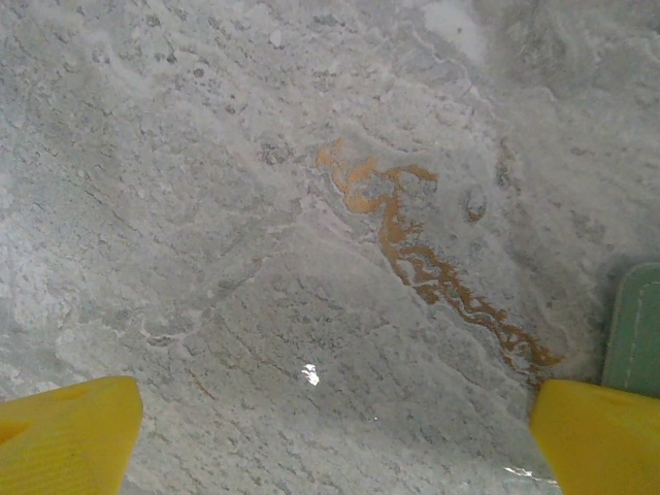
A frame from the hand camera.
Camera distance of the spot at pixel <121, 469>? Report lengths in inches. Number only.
3.4

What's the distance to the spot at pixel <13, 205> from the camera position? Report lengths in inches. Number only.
4.5

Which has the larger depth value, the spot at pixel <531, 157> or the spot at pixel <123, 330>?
spot at pixel <123, 330>

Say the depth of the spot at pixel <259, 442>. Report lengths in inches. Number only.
4.2

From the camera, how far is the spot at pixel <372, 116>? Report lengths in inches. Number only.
3.6

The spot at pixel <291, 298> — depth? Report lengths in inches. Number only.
4.0

